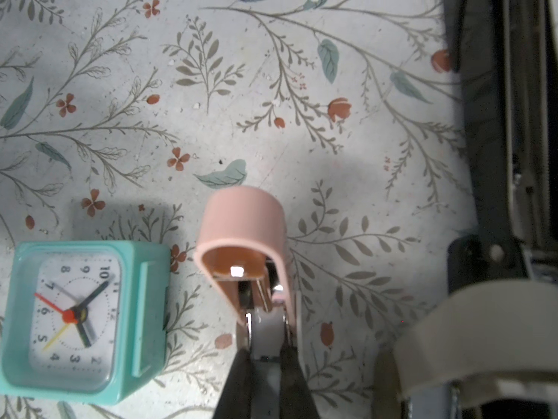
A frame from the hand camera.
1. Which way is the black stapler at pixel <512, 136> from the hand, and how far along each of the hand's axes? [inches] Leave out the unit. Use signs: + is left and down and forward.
-3.6, -2.8, 1.3
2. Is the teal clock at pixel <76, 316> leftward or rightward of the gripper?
left
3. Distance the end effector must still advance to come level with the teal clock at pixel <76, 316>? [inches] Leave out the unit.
0.7
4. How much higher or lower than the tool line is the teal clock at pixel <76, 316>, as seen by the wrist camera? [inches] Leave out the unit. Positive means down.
-0.2
